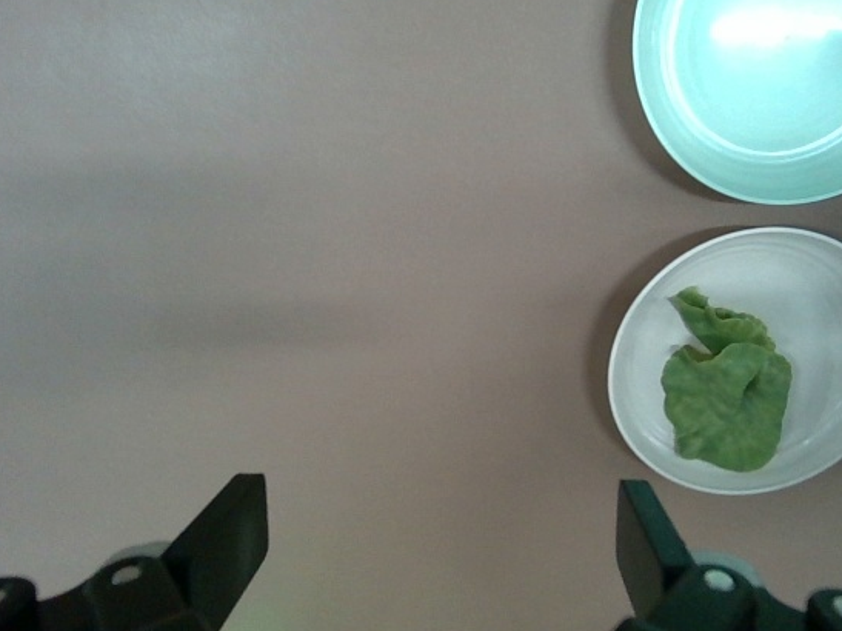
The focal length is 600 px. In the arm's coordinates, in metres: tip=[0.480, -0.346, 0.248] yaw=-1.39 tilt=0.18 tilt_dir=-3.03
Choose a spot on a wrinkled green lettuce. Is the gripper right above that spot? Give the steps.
Wrinkled green lettuce: at (727, 391)
Where the gripper would land: (469, 272)
Gap right in the picture ≈ 0.172 m
Gap up in the picture ≈ -0.078 m
Picture right, in the arm's axes = (cos(yaw), sin(yaw)) = (cos(-1.39), sin(-1.39)) = (0.180, -0.984)
Picture up, in the arm's axes = (-sin(yaw), cos(yaw)) = (0.984, 0.180)
Move = gap right * picture right + gap up * picture up = 0.172 * (0.180, -0.984) + (-0.078) * (0.984, 0.180) = (-0.046, -0.183) m
Goal = tip + move = (0.480, -0.346) + (-0.046, -0.183) = (0.434, -0.529) m
Length of the move = sqrt((-0.046)^2 + (-0.183)^2) = 0.189 m
Lined up (within 0.02 m)? 0.189 >= 0.02, so no
